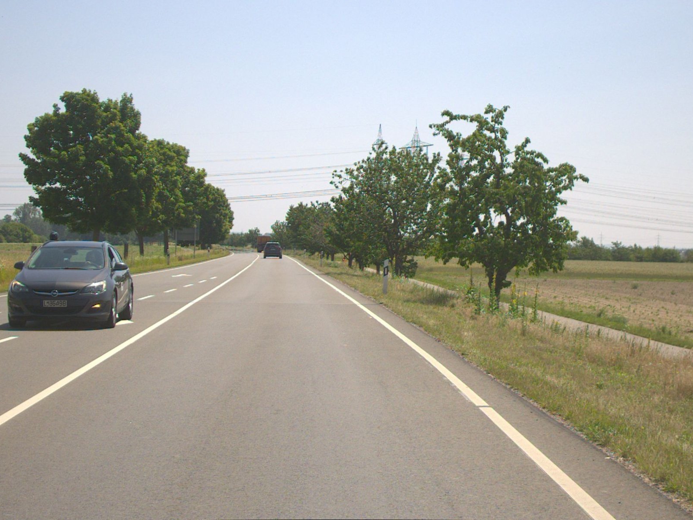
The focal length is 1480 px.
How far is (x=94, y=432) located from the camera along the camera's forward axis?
1173 centimetres

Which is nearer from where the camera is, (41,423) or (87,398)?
(41,423)

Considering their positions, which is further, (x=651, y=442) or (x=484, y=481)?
(x=651, y=442)

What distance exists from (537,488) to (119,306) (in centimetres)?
1724

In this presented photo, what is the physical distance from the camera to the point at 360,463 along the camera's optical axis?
10.1 m

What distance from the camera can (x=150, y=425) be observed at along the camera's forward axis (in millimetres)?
12128

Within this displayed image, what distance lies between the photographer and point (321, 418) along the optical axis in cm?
1281

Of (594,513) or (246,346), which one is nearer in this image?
(594,513)

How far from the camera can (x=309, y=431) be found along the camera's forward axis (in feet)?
39.1

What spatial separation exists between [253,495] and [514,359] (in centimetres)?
1085

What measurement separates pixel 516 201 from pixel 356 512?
31402 mm

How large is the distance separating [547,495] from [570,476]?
883 millimetres

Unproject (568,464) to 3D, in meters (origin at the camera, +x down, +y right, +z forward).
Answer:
(1.40, 1.54, 10.31)

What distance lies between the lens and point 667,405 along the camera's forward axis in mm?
14343

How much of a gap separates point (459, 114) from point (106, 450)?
3088 cm

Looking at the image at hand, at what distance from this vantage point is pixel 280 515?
26.9 feet

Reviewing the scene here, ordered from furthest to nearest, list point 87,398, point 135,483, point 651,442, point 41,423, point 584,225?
point 584,225 → point 87,398 → point 41,423 → point 651,442 → point 135,483

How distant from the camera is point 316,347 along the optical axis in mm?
21225

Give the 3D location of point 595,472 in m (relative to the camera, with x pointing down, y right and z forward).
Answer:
(1.41, 1.67, 9.99)

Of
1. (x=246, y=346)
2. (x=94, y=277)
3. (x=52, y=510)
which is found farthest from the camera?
(x=94, y=277)

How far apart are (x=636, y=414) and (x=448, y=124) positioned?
2777cm

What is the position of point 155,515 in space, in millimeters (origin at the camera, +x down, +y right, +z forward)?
(1414, -1066, 8269)

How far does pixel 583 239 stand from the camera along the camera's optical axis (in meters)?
38.7
